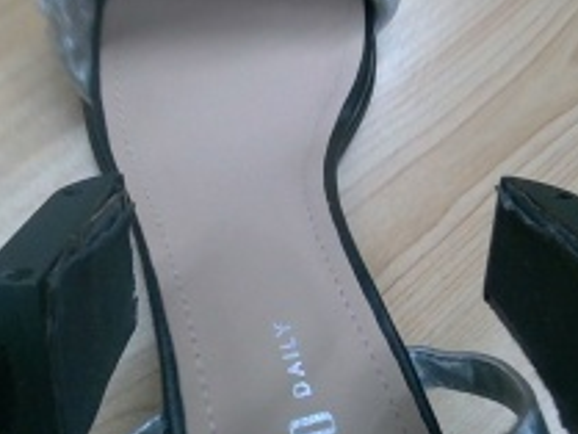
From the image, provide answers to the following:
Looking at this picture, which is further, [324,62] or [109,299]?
[324,62]

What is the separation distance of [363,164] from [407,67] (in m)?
0.039

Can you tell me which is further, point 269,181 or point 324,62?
point 324,62

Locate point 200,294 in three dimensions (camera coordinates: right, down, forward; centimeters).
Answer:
(-1.9, 1.7, 12.8)

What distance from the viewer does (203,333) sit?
0.123m

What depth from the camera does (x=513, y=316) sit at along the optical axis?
10.0cm

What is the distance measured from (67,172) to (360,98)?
0.281ft

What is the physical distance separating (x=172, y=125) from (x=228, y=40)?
33mm

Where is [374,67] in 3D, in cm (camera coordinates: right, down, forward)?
(2.6, -4.6, 18.5)

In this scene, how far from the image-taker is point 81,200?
0.093 metres

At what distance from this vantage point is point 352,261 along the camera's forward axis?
137 millimetres

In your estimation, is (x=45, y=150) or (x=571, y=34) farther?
(x=571, y=34)

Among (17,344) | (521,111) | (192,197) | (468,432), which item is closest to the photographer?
(17,344)

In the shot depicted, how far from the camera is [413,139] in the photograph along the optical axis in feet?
0.624

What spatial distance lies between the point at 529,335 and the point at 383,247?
0.274 feet

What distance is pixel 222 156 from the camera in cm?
15.3

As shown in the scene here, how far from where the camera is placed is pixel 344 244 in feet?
0.458

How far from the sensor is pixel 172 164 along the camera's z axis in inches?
5.87

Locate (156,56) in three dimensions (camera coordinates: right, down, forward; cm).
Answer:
(-3.7, -4.4, 16.4)

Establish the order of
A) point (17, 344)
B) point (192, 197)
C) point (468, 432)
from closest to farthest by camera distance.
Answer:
point (17, 344) < point (192, 197) < point (468, 432)

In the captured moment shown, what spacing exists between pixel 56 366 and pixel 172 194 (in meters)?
0.074

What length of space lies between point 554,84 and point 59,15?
6.26 inches

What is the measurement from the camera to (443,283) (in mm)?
178
